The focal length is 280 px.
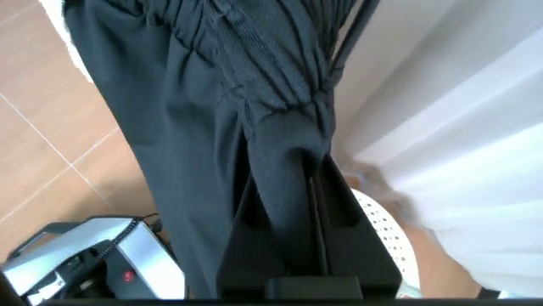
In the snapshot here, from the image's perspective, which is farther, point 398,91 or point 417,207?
point 417,207

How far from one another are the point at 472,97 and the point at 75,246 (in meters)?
1.18

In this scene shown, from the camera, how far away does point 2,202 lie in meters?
1.08

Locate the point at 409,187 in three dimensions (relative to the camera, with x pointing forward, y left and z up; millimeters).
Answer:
(1054, -542, -125)

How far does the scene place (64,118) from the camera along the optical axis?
124.3 centimetres

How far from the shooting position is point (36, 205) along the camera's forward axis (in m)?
1.10

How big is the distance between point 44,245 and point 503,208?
142.5cm

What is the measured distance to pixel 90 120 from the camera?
126.1cm

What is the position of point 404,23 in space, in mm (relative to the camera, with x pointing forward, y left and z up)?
(616, -307, 303)

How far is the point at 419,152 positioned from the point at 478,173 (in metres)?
0.17

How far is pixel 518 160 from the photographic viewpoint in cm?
64.7

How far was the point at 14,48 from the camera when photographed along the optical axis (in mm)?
1322

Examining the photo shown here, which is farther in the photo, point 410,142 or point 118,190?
point 118,190

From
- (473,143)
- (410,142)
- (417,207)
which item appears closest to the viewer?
(473,143)

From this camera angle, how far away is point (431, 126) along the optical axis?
0.77 m

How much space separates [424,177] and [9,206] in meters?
1.60

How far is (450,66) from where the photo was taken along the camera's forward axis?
1.936 ft

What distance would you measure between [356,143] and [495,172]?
0.45 meters

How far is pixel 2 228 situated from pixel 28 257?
38.1 cm

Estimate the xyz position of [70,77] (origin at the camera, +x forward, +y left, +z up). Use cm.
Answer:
(131.8, 98.5, 38.3)

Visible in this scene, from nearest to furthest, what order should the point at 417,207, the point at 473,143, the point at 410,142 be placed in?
the point at 473,143 < the point at 410,142 < the point at 417,207

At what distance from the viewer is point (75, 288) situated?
32.99 inches
